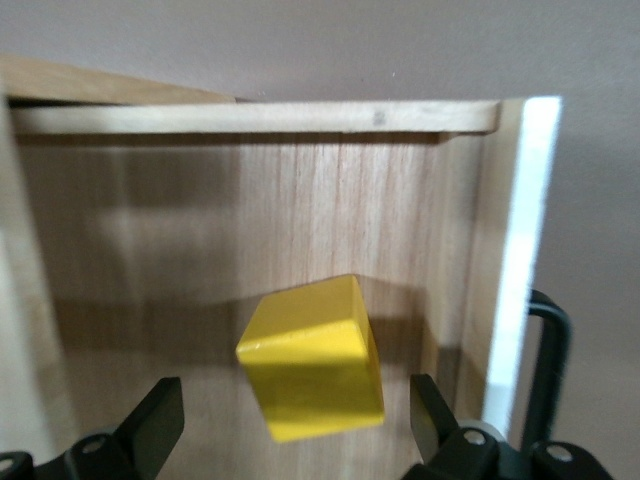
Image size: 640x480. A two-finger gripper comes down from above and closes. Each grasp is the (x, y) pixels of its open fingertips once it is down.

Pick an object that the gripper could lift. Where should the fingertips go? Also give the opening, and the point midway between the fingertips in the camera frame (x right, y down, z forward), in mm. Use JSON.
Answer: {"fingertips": [[235, 327], [389, 384]], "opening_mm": 79, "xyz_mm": [-5, 55, 185]}

